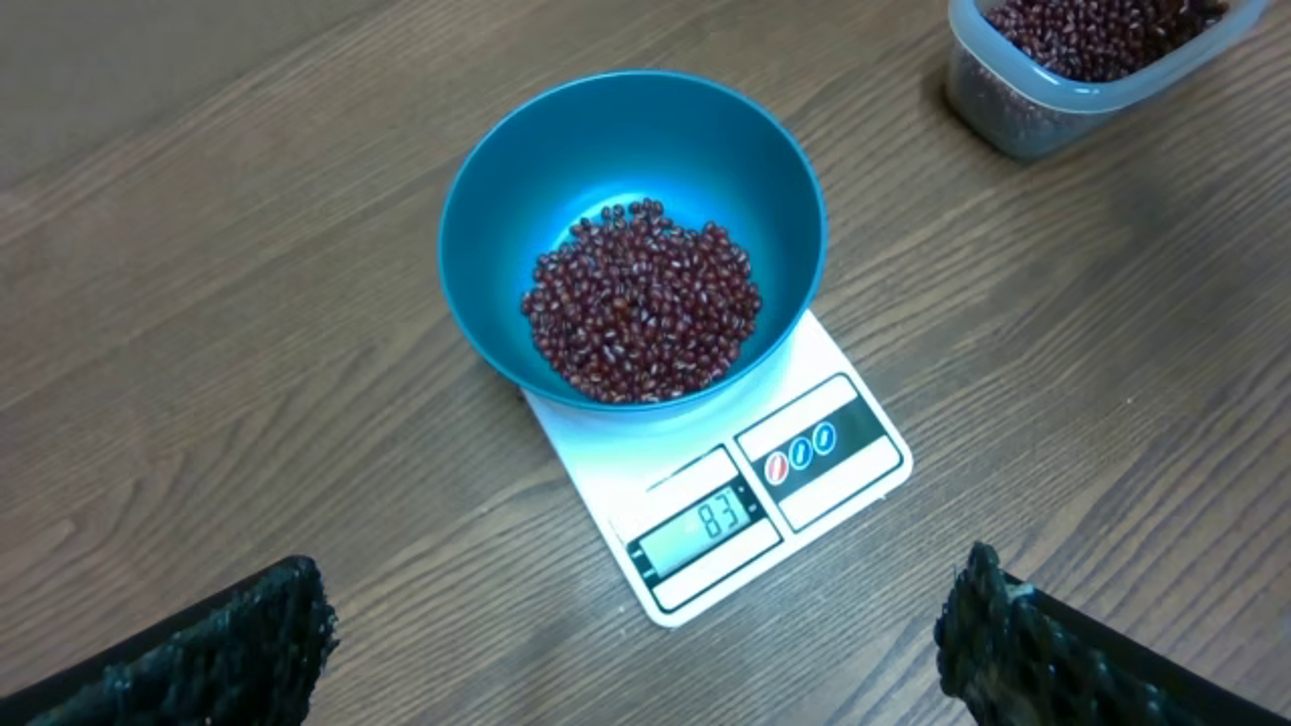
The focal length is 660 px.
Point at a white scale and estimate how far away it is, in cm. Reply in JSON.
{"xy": [719, 480], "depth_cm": 32.4}
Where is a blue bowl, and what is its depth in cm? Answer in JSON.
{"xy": [634, 134], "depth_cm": 33.0}
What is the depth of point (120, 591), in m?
0.341
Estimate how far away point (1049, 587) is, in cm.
31.4
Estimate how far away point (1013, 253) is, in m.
0.378
